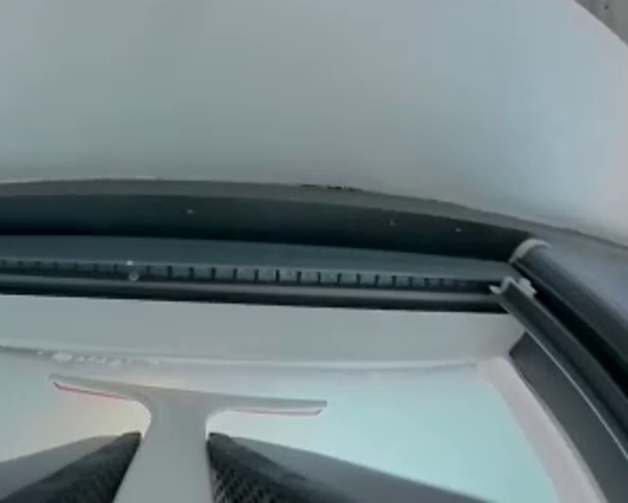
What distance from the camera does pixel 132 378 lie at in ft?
0.64

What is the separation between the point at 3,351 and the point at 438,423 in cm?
35.6

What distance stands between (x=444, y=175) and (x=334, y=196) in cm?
12.8

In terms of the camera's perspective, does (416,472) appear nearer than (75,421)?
No

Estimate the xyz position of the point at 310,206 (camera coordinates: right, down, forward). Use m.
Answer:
(-0.002, -0.034, 0.255)

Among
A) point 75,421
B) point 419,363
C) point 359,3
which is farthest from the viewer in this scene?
point 419,363

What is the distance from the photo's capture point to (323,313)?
23.9 cm

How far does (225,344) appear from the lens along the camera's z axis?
0.23 m

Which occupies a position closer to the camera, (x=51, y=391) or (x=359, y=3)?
(x=51, y=391)

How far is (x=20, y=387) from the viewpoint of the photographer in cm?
14.9

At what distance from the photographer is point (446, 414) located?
0.25 m

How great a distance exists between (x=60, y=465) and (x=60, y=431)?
129 millimetres

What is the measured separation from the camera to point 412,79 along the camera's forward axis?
0.920ft

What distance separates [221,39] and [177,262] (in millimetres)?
175

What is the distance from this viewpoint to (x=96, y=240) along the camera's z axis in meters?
0.19

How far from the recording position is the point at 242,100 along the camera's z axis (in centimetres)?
24.5

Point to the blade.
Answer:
(189, 402)

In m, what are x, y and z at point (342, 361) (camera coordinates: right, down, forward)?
(0.027, 0.089, 0.267)
